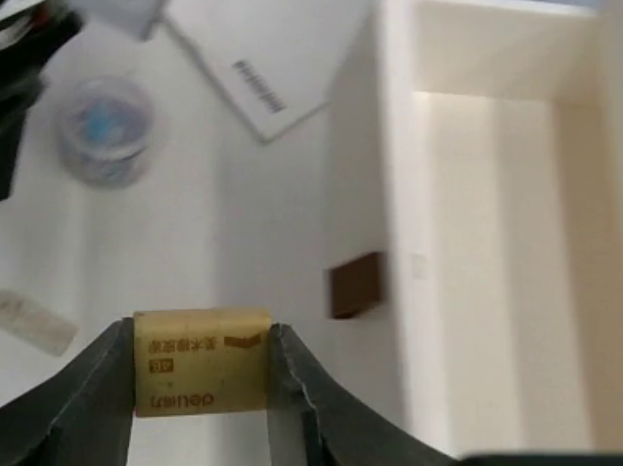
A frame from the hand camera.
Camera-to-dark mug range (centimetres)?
No dark mug in view
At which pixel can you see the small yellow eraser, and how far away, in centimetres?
[201, 370], 14.3 cm
